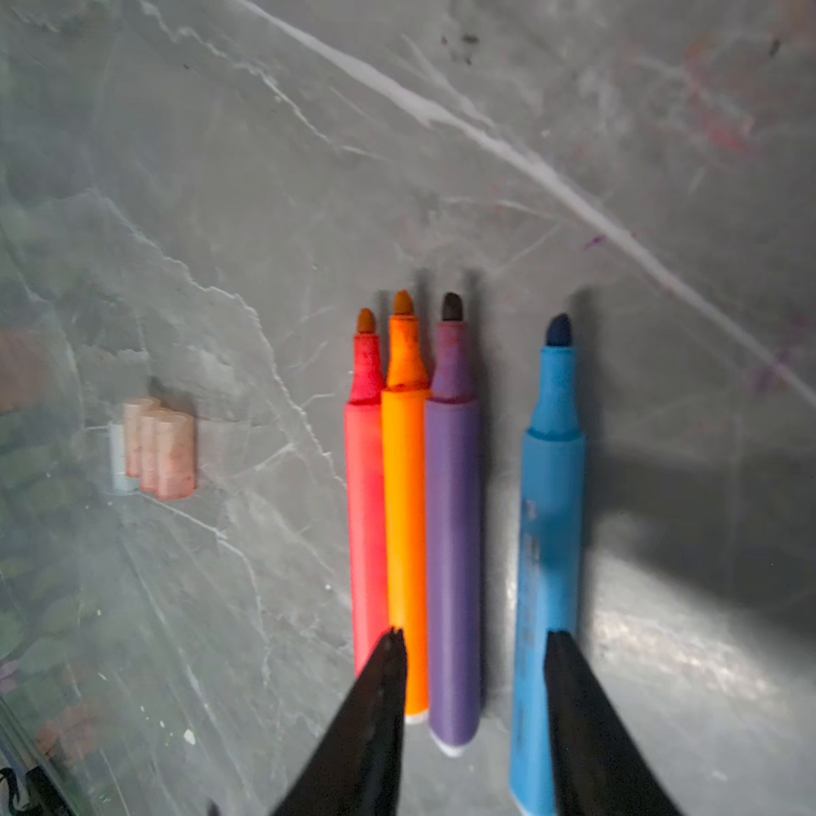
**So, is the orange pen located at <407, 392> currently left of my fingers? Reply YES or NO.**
YES

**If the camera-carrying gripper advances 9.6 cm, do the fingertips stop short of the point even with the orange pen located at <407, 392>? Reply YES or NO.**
NO

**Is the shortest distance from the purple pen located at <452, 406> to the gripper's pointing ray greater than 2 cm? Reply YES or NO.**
YES

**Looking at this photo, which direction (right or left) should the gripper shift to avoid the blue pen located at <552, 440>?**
left

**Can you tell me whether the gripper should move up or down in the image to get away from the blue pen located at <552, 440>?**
down

